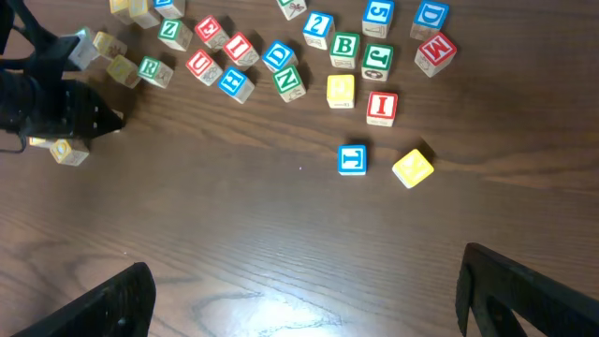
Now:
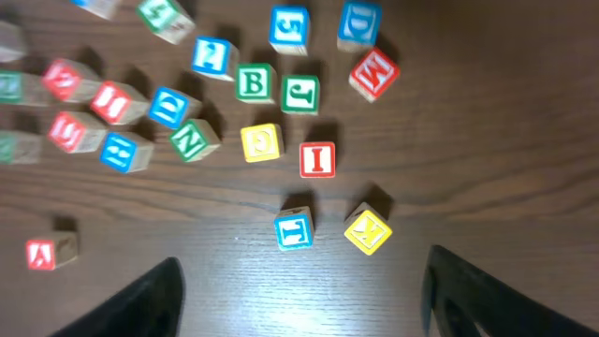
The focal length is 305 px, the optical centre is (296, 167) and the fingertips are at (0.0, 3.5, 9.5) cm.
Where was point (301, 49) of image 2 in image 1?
[384, 30]
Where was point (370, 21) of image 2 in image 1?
[439, 13]
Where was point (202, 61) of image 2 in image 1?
[311, 27]
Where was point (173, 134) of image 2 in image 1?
[276, 73]
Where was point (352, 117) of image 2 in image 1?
[412, 87]
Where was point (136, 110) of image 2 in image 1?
[250, 59]
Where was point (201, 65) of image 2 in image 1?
[309, 30]
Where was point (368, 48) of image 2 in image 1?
[434, 33]
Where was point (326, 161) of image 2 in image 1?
[388, 107]
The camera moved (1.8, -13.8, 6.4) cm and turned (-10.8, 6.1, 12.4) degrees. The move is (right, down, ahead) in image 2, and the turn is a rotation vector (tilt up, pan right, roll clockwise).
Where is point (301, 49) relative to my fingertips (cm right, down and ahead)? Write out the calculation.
Match in image 1: (384, 30)
Lens distortion: small
Corrected for the turn = (384, 30) rotated by (10.8, -6.1, -12.4) degrees = (317, -57)
Parallax in y = -57 - 49 = -106 px
Pixels from centre = -57 - 167 = -224 px
Depth = (focal length × move down - pixels from centre × move ahead) / parallax = (305 × (-13.8) - (-224) × 6.4) / (-106) = (-4209 - (-1433.6)) / (-106) = -2775.4 / (-106) = 26.2 cm
Right of the camera = (x - centre x) × depth / focal length = (301 - 296) × 26.2 / 305 = 0.4 cm
Down from the camera = (y - centre y) × depth / focal length = (49 - 167) × 26.2 / 305 = -10.1 cm
Offset = (right, down, depth) - fingertips = (0.4, -10.1, 26.2) - (0.0, 3.5, 9.5) = (0.4, -13.6, 16.7) cm
Would the fingertips close on that exact spot? no
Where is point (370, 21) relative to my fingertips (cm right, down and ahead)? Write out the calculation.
Match in image 1: (439, 13)
Lens distortion: small
Corrected for the turn = (439, 13) rotated by (10.8, -6.1, -12.4) degrees = (372, -87)
Parallax in y = -87 - 21 = -108 px
Pixels from centre = -87 - 167 = -254 px
Depth = (focal length × move down - pixels from centre × move ahead) / parallax = (305 × (-13.8) - (-254) × 6.4) / (-108) = (-4209 - (-1625.6)) / (-108) = -2583.4 / (-108) = 23.9 cm
Right of the camera = (x - centre x) × depth / focal length = (370 - 296) × 23.9 / 305 = 5.8 cm
Down from the camera = (y - centre y) × depth / focal length = (21 - 167) × 23.9 / 305 = -11.4 cm
Offset = (right, down, depth) - fingertips = (5.8, -11.4, 23.9) - (0.0, 3.5, 9.5) = (5.8, -14.9, 14.4) cm
Would the fingertips close on that exact spot? no
